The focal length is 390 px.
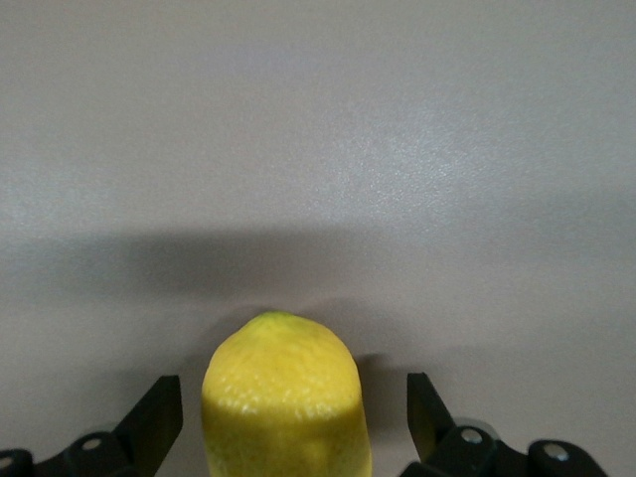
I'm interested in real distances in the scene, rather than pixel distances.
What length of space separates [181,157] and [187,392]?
0.10 meters

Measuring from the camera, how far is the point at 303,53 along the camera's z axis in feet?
0.53

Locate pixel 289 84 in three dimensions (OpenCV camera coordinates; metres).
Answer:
(-0.013, -0.066, 0.162)

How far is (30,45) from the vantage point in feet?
0.53

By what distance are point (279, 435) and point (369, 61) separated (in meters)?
0.15

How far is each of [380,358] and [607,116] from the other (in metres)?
0.14

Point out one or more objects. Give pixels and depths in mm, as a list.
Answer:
- yellow lemon (285, 397): 126 mm

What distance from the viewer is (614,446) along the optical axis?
17.4cm

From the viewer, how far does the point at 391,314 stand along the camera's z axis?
169 mm

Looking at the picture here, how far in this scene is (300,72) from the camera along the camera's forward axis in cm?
16.2

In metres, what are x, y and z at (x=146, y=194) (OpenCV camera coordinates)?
(-0.075, -0.020, 0.165)

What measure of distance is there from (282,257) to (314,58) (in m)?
0.09

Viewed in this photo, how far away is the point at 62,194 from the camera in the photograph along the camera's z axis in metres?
0.17

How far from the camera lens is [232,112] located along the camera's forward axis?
0.534 ft

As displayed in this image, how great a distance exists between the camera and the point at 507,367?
171 mm
